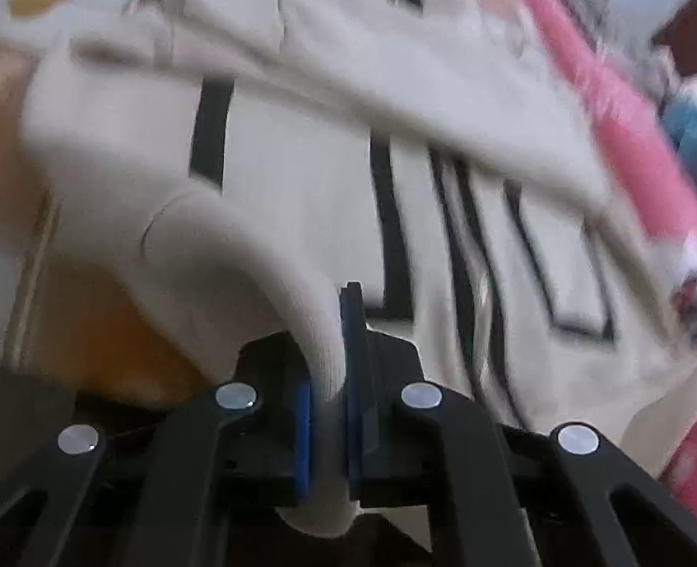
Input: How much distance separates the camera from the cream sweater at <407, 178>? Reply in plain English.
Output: From the lens, the cream sweater at <407, 178> is about 30.0 centimetres away.
